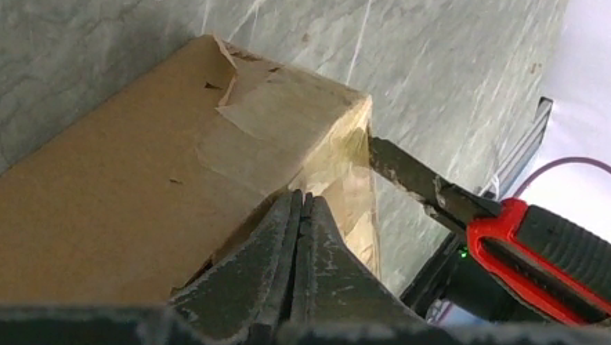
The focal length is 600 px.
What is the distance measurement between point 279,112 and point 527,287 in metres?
0.094

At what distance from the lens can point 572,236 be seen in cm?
16.9

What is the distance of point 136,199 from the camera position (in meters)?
0.144

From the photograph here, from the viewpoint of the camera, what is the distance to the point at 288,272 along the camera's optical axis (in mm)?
95

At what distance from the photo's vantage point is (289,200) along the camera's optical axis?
0.440 feet

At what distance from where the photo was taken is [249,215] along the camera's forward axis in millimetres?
140

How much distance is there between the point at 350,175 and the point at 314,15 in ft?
0.305

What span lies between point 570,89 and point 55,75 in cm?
71.3

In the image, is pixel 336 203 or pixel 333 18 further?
pixel 333 18

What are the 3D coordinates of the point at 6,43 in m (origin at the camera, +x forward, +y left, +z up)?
(0.140, 0.070, 0.030)

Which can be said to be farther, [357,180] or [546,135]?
[546,135]

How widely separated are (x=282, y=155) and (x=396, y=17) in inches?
6.87

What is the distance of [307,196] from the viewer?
139mm

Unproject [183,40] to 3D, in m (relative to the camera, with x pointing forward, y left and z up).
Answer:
(0.186, 0.038, 0.041)

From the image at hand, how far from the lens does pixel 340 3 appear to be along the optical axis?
9.87 inches

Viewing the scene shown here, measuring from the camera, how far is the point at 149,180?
14.8 cm

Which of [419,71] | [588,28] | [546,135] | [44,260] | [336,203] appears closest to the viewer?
[44,260]
